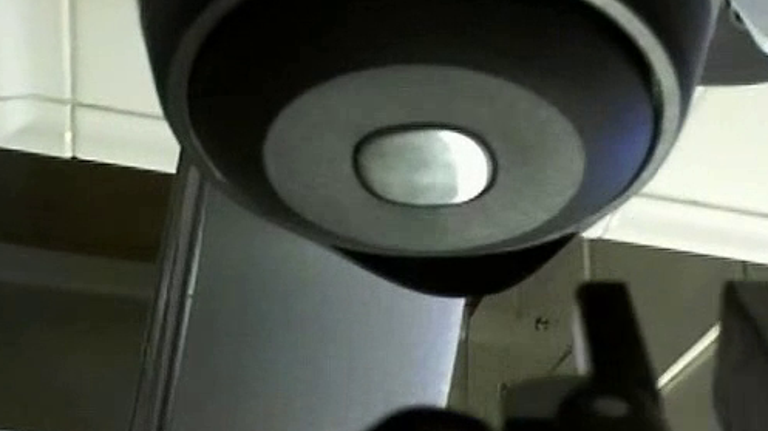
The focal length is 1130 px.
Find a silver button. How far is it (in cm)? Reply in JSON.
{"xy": [425, 166], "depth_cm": 22.3}
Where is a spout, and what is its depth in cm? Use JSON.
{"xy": [461, 274], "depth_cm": 27.2}
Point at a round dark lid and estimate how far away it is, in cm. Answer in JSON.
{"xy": [430, 39], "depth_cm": 19.5}
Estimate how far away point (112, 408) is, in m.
2.537
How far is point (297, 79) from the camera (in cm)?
20.3
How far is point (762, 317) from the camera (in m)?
0.156
